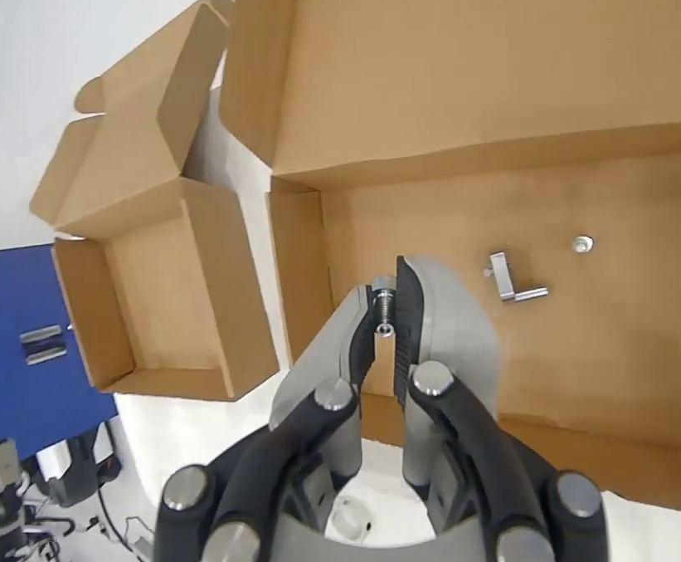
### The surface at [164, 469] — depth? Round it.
roughly 66 cm

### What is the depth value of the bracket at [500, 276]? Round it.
roughly 28 cm

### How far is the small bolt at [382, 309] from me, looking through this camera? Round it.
roughly 12 cm

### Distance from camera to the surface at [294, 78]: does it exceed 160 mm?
yes

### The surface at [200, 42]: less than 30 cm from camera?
no

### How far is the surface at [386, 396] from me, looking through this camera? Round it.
roughly 37 cm

